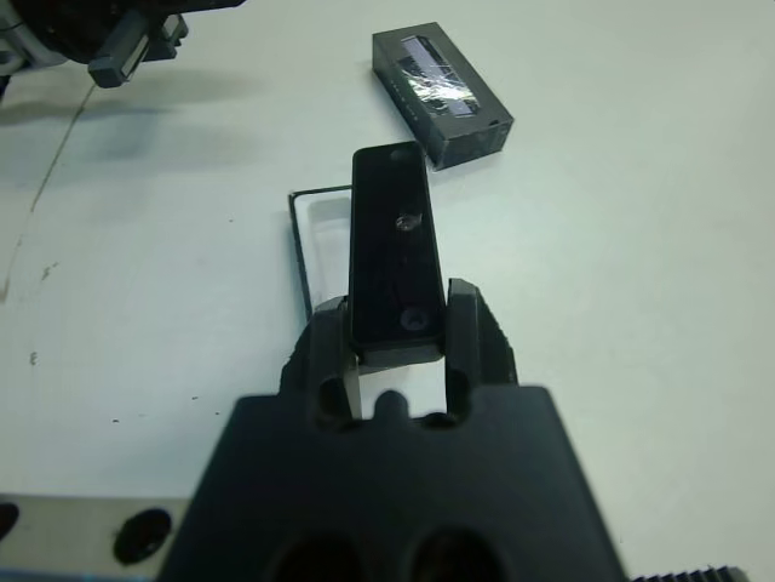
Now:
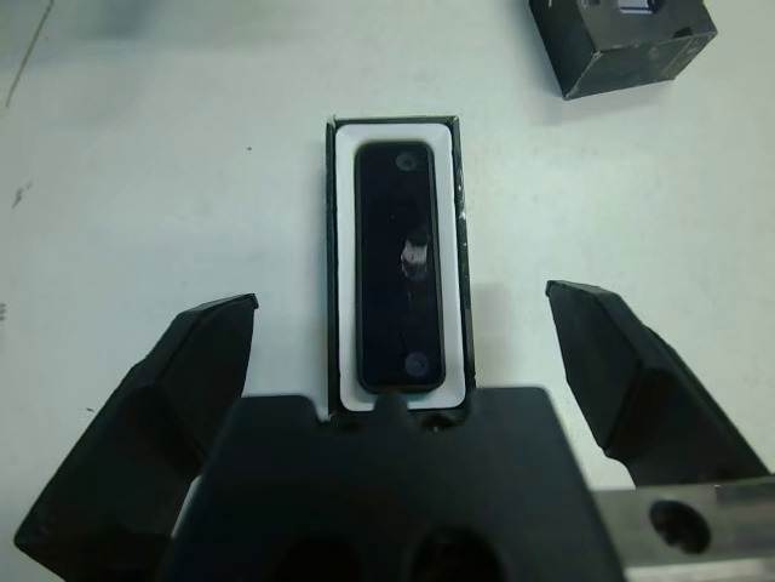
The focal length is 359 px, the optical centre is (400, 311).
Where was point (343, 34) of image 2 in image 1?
[288, 148]
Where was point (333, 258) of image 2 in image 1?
[302, 274]
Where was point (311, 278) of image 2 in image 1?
[287, 297]
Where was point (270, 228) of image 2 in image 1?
[252, 269]
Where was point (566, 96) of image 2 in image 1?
[437, 168]
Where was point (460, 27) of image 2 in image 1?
[364, 138]
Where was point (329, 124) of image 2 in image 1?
[290, 195]
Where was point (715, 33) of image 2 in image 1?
[512, 119]
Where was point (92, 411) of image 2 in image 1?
[121, 422]
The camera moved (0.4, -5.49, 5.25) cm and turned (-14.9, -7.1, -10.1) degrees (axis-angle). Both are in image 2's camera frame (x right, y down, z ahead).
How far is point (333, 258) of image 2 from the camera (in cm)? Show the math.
Match in image 1: (302, 274)
Lens distortion: small
With the camera's turn undone = (302, 274) rotated by (14.9, 7.1, 10.1) degrees = (360, 163)
Parallax in y = 163 - 258 = -95 px
Pixels from centre = 163 - 311 = -148 px
Depth = (focal length * move down - pixels from centre * move ahead) / parallax = (359 * (-5.49) - (-148) * 5.25) / (-95) = (-1970.91 - (-777)) / (-95) = -1193.91 / (-95) = 12.6 cm
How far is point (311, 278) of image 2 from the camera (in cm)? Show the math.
Match in image 1: (287, 297)
Lens distortion: small
With the camera's turn undone = (287, 297) rotated by (14.9, 7.1, 10.1) degrees = (342, 186)
Parallax in y = 186 - 278 = -92 px
Pixels from centre = 186 - 311 = -125 px
Depth = (focal length * move down - pixels from centre * move ahead) / parallax = (359 * (-5.49) - (-125) * 5.25) / (-92) = (-1970.91 - (-656.25)) / (-92) = -1314.66 / (-92) = 14.3 cm
